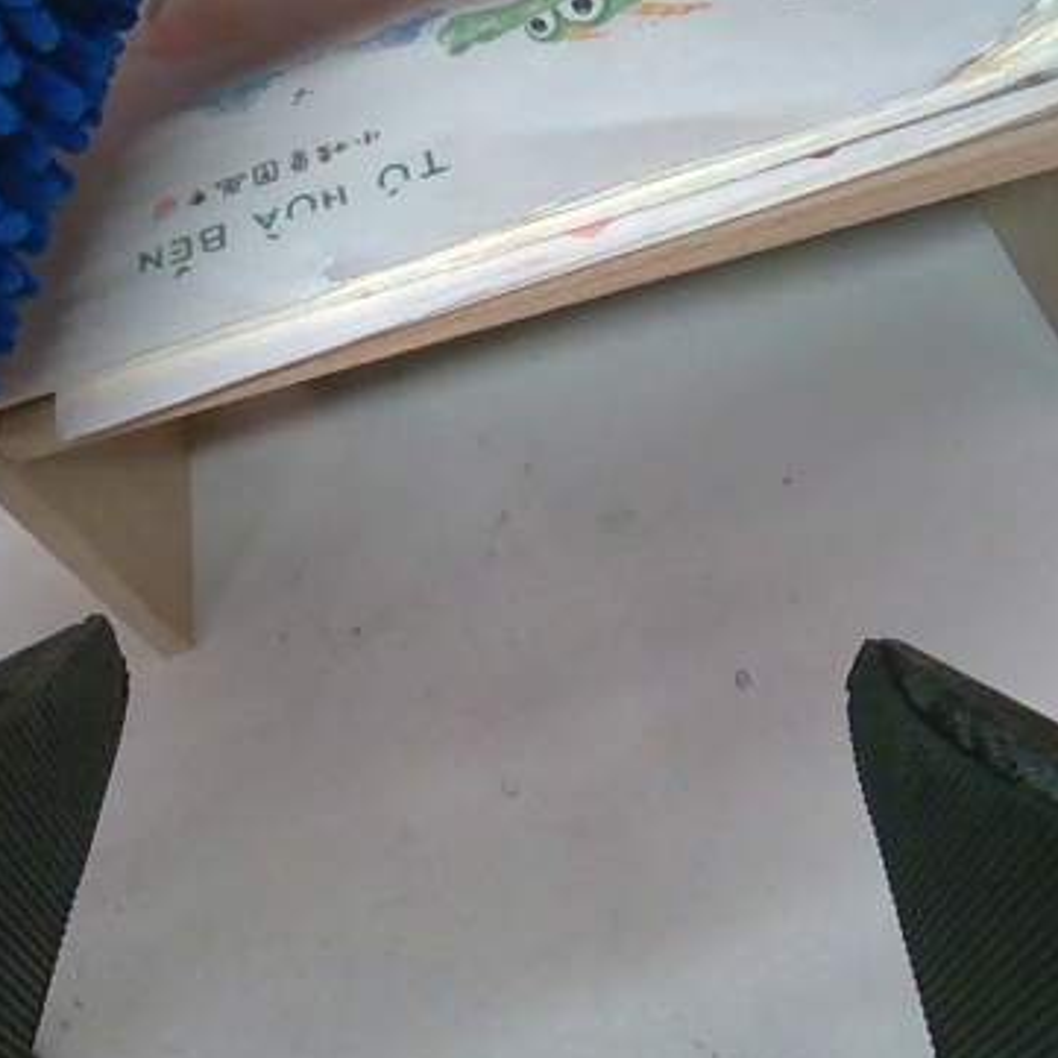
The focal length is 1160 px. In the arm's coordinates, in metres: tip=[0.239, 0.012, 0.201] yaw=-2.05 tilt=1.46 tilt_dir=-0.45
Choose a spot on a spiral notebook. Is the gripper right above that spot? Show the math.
Spiral notebook: pixel (537, 42)
Spot straight below the gripper: (658, 980)
Offset right in the picture ≈ -0.002 m
Offset up in the picture ≈ 0.208 m
Picture right, in the arm's axes = (cos(yaw), sin(yaw)) = (cos(-2.05), sin(-2.05)) = (-0.461, -0.887)
Picture up, in the arm's axes = (-sin(yaw), cos(yaw)) = (0.887, -0.461)
Move = offset right × picture right + offset up × picture up = -0.002 × (-0.461, -0.887) + 0.208 × (0.887, -0.461) = (0.185, -0.094) m
Target = tip + move = (0.239, 0.012) + (0.185, -0.094) = (0.424, -0.082) m
Distance to move = √(0.185² + (-0.094)²) = 0.208 m
Lined up (within 0.02 m)? 0.208 ≥ 0.02, so no
